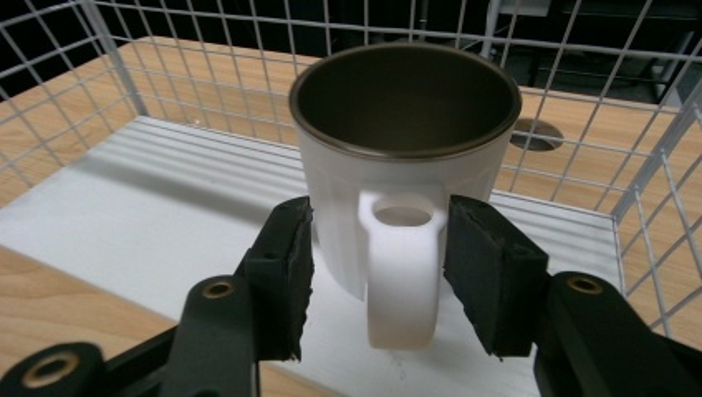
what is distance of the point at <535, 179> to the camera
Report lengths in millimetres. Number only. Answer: 265
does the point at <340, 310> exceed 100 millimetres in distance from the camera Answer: Yes.
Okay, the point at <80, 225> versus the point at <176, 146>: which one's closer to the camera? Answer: point at <80, 225>
